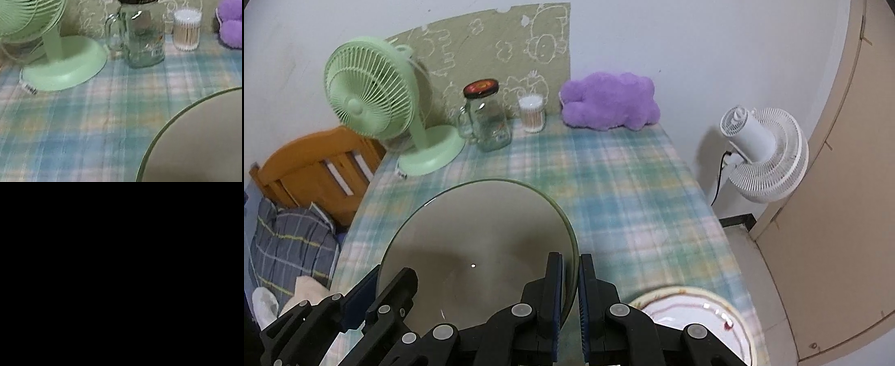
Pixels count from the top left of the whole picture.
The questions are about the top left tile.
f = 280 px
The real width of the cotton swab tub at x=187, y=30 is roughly 5.4cm.
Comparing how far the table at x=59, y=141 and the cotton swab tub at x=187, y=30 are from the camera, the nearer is the table.
